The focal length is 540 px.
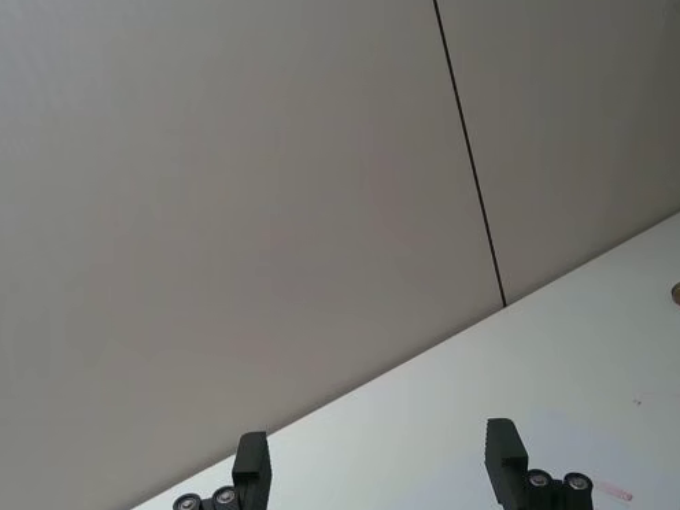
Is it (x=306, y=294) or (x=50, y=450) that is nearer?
(x=50, y=450)

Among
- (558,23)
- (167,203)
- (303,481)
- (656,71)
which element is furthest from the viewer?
(656,71)

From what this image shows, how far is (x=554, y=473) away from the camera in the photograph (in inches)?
13.92

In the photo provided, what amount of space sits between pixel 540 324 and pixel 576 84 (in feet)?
0.959

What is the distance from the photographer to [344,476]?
405 millimetres

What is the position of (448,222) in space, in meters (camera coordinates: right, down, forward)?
(0.115, -0.034, 0.569)

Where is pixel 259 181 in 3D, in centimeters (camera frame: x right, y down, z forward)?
(-7.0, -6.4, 47.3)

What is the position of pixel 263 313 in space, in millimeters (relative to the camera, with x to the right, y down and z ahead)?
(-68, 53, 489)

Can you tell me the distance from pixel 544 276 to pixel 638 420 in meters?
0.278

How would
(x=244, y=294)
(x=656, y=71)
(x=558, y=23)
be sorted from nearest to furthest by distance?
(x=244, y=294)
(x=558, y=23)
(x=656, y=71)

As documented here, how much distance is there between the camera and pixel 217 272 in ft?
1.530

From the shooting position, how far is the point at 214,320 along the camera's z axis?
1.540ft

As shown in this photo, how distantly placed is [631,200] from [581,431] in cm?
42.3

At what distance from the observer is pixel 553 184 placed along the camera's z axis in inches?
24.84

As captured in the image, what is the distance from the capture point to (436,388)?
1.596 feet

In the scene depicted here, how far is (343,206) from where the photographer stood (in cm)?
51.2

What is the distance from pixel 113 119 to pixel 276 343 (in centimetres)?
23.2

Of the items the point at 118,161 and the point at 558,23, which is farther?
the point at 558,23

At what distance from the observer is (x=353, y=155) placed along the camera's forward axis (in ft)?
1.676

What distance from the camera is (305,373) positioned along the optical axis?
51.3cm

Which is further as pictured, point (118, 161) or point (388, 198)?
point (388, 198)

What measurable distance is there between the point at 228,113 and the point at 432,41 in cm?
22.2

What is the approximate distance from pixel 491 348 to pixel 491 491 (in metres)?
0.192
